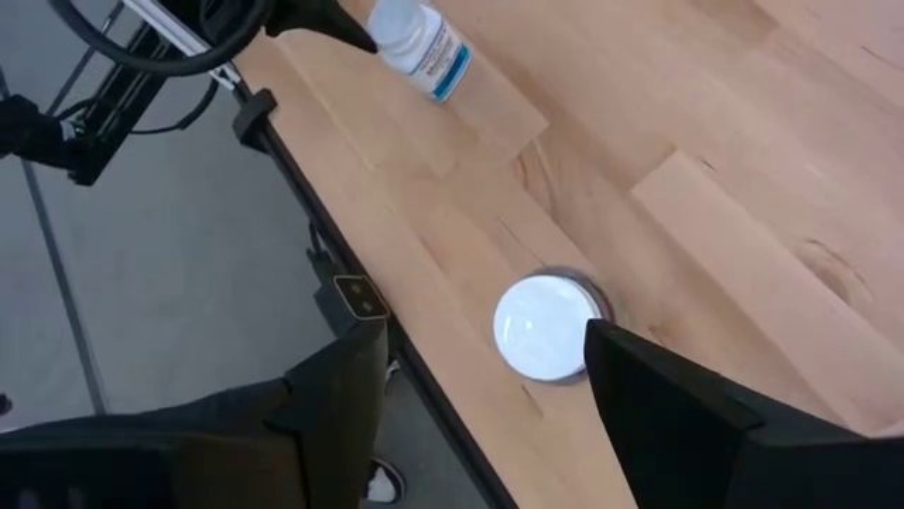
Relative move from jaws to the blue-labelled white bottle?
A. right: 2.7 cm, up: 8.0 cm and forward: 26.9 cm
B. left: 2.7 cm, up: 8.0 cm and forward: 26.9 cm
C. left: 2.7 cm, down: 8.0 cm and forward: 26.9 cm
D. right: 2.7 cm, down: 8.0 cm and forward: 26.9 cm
B
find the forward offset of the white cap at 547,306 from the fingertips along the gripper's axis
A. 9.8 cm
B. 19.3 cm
A
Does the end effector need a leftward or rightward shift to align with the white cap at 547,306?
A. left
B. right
B
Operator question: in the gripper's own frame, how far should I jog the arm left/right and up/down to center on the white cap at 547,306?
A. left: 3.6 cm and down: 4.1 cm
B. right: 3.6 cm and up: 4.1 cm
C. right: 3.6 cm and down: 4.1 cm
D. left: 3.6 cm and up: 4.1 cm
C
